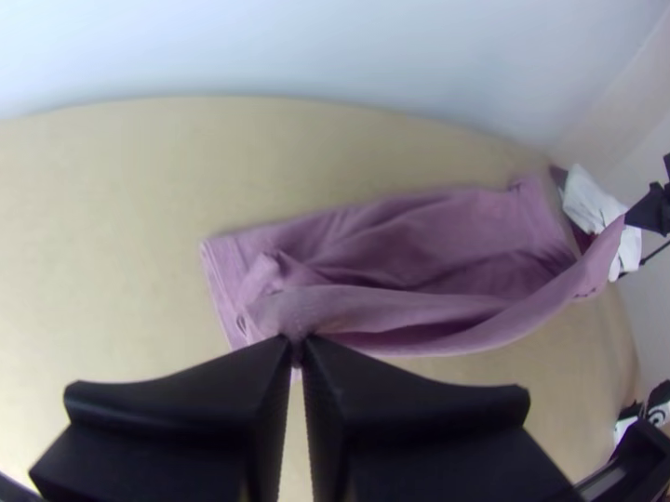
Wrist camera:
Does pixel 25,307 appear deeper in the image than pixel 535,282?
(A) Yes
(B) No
(B)

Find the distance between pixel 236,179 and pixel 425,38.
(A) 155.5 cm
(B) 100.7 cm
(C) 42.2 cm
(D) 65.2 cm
(C)

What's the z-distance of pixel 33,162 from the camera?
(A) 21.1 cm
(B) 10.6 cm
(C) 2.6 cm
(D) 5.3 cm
(A)

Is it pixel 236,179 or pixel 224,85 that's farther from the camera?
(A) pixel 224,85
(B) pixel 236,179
(A)

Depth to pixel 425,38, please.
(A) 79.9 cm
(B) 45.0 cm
(B)

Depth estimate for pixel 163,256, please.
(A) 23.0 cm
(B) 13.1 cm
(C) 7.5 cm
(A)

